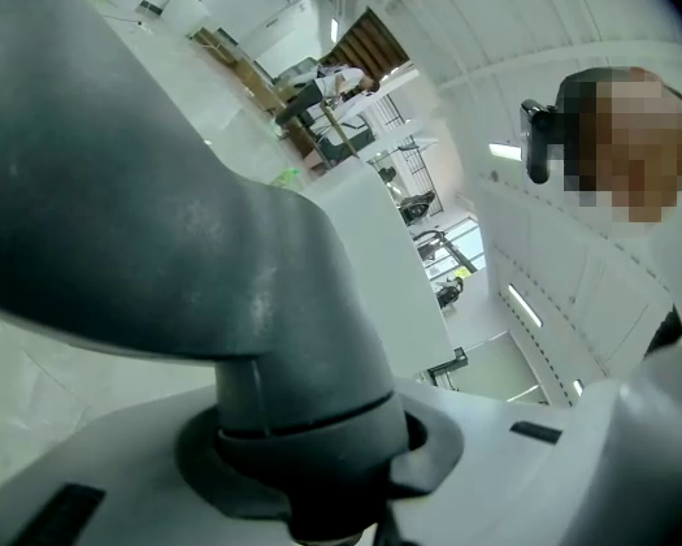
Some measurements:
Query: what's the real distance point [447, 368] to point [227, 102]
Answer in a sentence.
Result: The distance separating point [447, 368] and point [227, 102] is roughly 6652 mm.
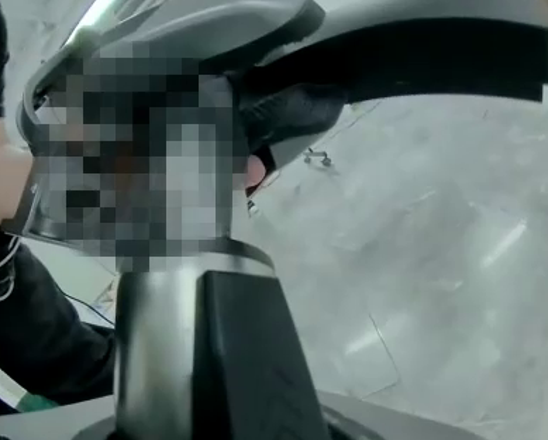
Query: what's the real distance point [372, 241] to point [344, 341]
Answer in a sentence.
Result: The distance separating point [372, 241] and point [344, 341] is roughly 337 mm.
